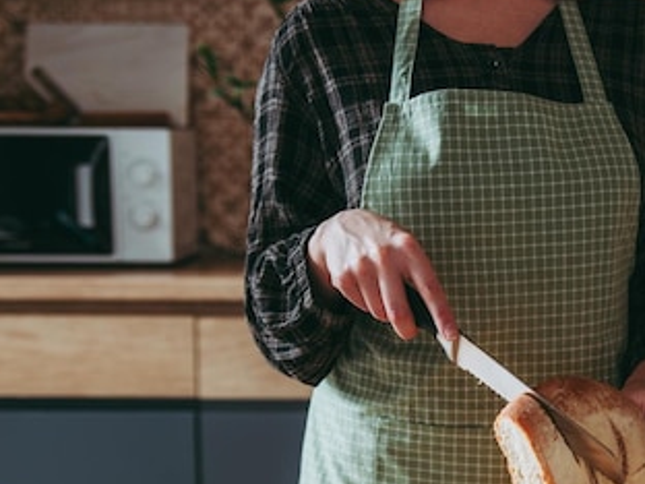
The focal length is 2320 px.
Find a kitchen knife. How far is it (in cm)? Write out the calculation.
Pixel: (519, 387)
Opposite edges: (408, 292), (623, 476)
Size in the image = √((623 − 408)² + (476 − 292)²) = 283 px
True size ≈ 24.0 cm
Depth = focal length × true size ÷ size in the image = 2320 × 24.0 ÷ 283 = 196.7 cm
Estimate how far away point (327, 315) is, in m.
2.251
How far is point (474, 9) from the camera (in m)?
2.462
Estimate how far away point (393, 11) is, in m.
2.430
